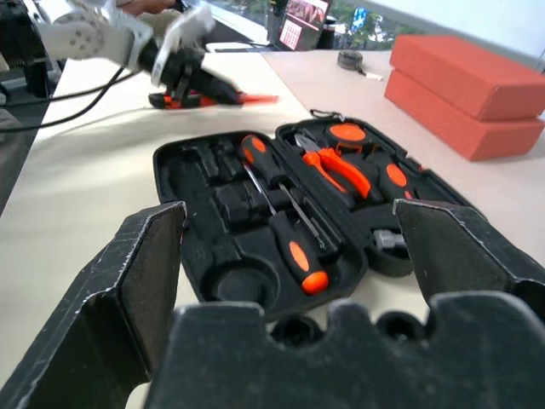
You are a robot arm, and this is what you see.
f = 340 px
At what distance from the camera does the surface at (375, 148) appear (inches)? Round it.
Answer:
17 inches
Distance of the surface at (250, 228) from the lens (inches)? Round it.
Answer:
13 inches
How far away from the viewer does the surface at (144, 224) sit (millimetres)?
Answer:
73 millimetres
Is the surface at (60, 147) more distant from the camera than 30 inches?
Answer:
nope
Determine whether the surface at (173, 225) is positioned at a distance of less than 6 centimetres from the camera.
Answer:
nope
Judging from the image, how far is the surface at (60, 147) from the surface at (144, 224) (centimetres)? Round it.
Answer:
41 centimetres
